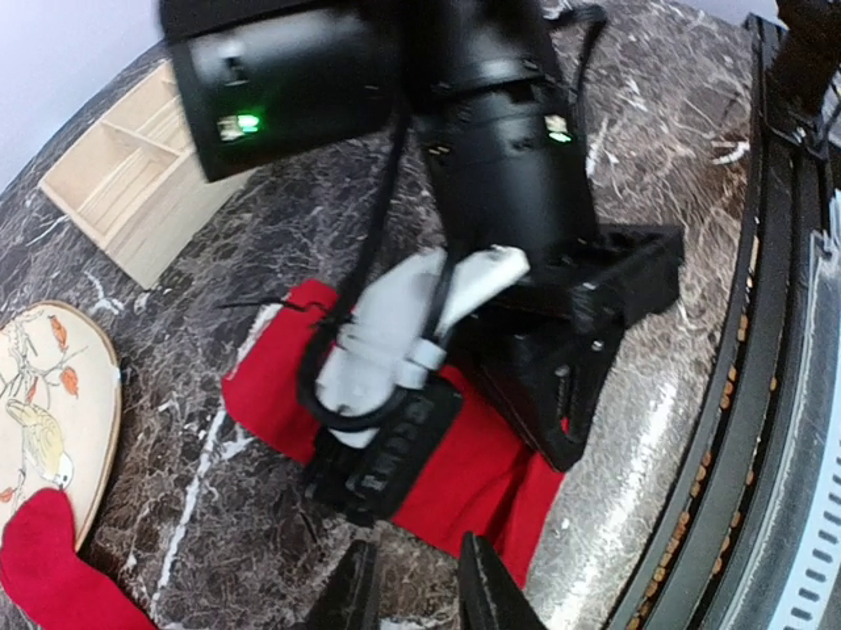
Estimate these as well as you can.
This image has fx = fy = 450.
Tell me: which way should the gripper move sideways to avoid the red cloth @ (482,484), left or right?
left

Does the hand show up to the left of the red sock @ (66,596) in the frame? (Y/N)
N

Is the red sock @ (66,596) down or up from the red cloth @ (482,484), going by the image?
down

